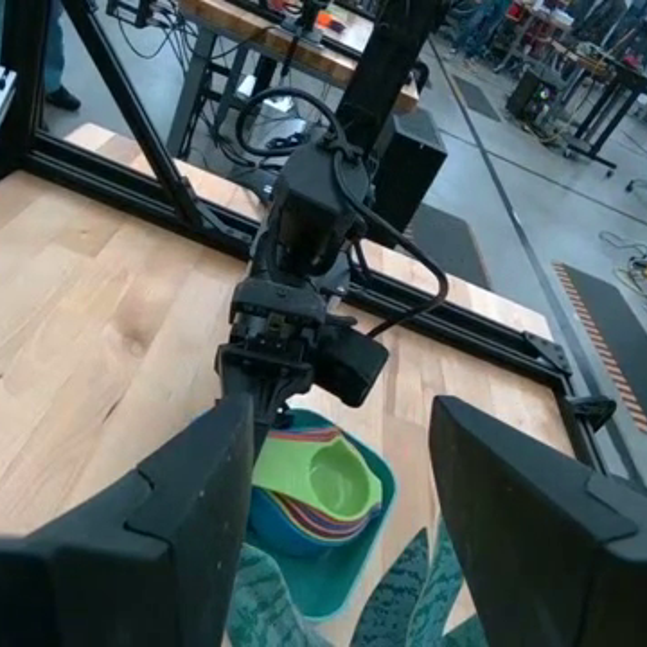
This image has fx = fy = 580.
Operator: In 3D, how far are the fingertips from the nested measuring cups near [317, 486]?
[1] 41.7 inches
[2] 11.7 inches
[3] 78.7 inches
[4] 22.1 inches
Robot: [2] 11.7 inches
